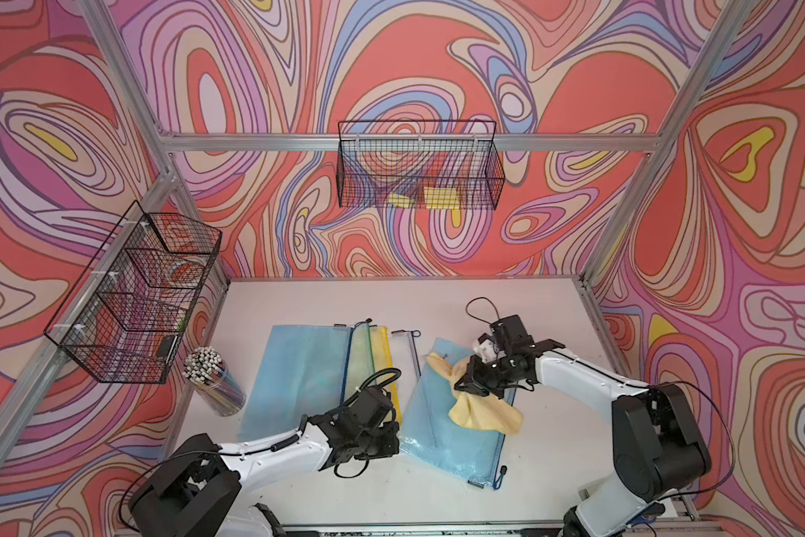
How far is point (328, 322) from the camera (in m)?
1.105
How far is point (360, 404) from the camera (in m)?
0.681
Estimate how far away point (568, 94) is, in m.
0.850
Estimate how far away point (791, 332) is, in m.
0.628
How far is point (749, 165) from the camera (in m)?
0.704
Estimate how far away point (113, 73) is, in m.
0.772
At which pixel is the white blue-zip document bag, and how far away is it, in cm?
(406, 346), 106.8 cm
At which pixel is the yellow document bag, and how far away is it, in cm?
(380, 348), 105.2 cm
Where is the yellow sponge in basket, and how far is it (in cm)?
(443, 194), 93.0 cm
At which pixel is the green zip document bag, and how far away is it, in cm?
(360, 366), 101.2 cm
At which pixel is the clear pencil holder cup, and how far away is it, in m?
(205, 369), 0.809 m
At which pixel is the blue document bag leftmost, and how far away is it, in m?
(299, 373), 1.013 m
